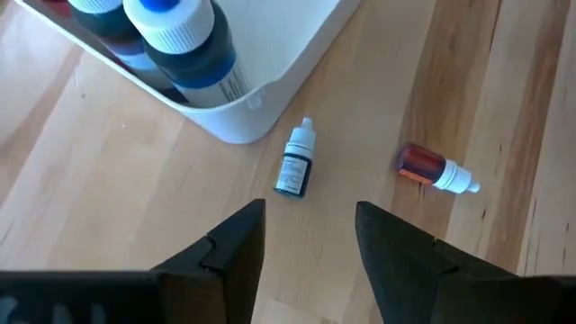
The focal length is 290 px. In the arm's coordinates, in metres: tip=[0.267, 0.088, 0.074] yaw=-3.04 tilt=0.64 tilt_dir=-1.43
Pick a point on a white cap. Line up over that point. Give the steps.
White cap: at (173, 22)
Spot straight below the gripper: (311, 229)
Offset right in the image ≈ -0.047 m
Offset up in the image ≈ 0.059 m
Image right, in the arm's axes = (cos(yaw), sin(yaw)) = (cos(-3.04), sin(-3.04)) = (-0.995, -0.101)
Image up, in the arm's axes = (-sin(yaw), cos(yaw)) = (0.101, -0.995)
Move = offset right × image right + offset up × image up = -0.047 × (-0.995, -0.101) + 0.059 × (0.101, -0.995) = (0.053, -0.054) m
Goal = tip + move = (0.267, 0.088) + (0.053, -0.054) = (0.320, 0.034) m
Length of the move = √(0.053² + (-0.054)²) = 0.076 m
Lined up already (within 0.02 m)? 0.076 ≥ 0.02, so no
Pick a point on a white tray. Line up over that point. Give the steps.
White tray: at (284, 31)
Spot straight below the gripper: (311, 229)
Offset right in the image ≈ -0.016 m
Offset up in the image ≈ 0.133 m
Image right, in the arm's axes = (cos(yaw), sin(yaw)) = (cos(-3.04), sin(-3.04)) = (-0.995, -0.101)
Image up, in the arm's axes = (-sin(yaw), cos(yaw)) = (0.101, -0.995)
Move = offset right × image right + offset up × image up = -0.016 × (-0.995, -0.101) + 0.133 × (0.101, -0.995) = (0.029, -0.131) m
Goal = tip + move = (0.267, 0.088) + (0.029, -0.131) = (0.296, -0.043) m
Length of the move = √(0.029² + (-0.131)²) = 0.134 m
Lined up already (within 0.02 m)? 0.134 ≥ 0.02, so no
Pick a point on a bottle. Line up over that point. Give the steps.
Bottle: at (425, 166)
Spot straight below the gripper: (311, 229)
Offset right in the image ≈ 0.066 m
Offset up in the image ≈ 0.034 m
Image right, in the arm's axes = (cos(yaw), sin(yaw)) = (cos(-3.04), sin(-3.04)) = (-0.995, -0.101)
Image up, in the arm's axes = (-sin(yaw), cos(yaw)) = (0.101, -0.995)
Move = offset right × image right + offset up × image up = 0.066 × (-0.995, -0.101) + 0.034 × (0.101, -0.995) = (-0.062, -0.040) m
Goal = tip + move = (0.267, 0.088) + (-0.062, -0.040) = (0.205, 0.048) m
Length of the move = √((-0.062)² + (-0.040)²) = 0.074 m
Lined up already (within 0.02 m)? 0.074 ≥ 0.02, so no
